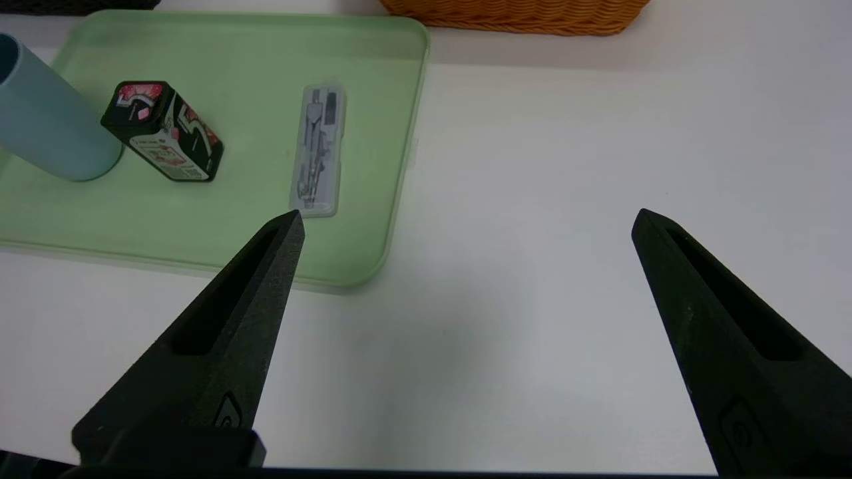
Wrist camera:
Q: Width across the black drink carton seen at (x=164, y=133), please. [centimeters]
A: 5.3 centimeters
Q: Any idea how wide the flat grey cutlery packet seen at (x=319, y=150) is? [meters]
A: 0.037 meters
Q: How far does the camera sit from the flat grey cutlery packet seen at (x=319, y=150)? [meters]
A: 0.355 meters
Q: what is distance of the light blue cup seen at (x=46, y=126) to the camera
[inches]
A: 12.7 inches
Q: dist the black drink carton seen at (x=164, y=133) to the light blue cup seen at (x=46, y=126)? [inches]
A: 4.0 inches
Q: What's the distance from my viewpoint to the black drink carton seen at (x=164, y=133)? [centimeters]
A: 30.4 centimeters
